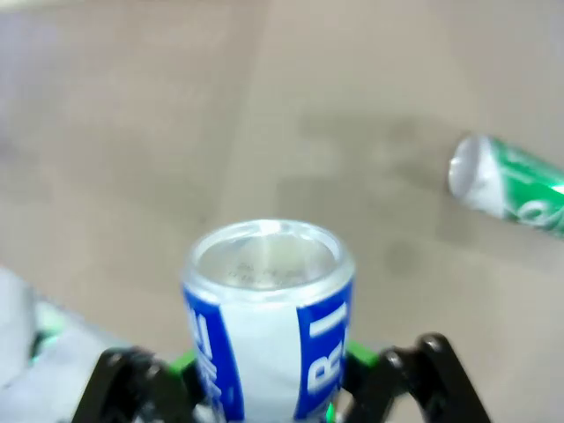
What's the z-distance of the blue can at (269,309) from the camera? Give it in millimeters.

71

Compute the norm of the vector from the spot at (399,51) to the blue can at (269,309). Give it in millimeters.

213

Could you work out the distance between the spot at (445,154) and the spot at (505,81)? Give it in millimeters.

85

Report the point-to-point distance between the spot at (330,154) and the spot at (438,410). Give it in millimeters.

182

